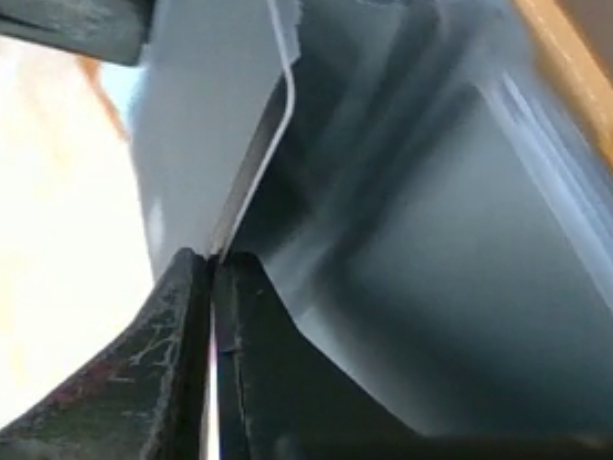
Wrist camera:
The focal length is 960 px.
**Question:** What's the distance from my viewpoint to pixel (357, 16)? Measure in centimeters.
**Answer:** 13.5 centimeters

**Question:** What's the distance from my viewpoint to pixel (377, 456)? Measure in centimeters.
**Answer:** 3.5 centimeters

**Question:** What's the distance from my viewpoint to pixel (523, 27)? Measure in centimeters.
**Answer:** 12.8 centimeters

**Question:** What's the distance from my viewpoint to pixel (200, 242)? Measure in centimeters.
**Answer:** 14.8 centimeters

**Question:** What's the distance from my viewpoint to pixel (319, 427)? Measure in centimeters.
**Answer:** 8.3 centimeters

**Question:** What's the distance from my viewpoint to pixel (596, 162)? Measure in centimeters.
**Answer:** 12.0 centimeters

